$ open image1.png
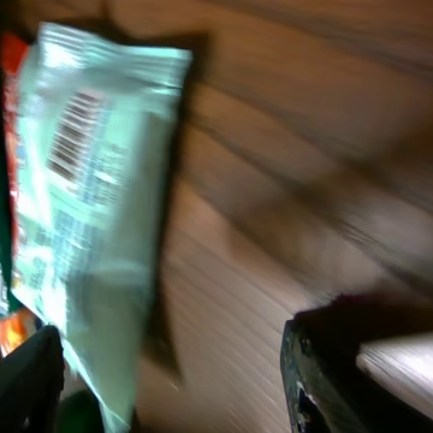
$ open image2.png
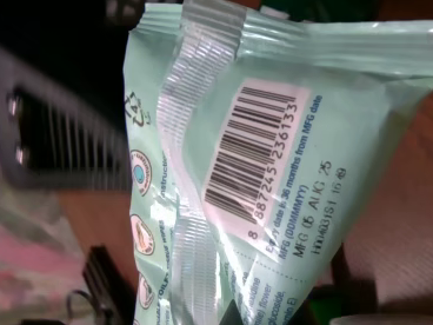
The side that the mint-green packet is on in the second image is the right.
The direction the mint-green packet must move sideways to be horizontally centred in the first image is right.
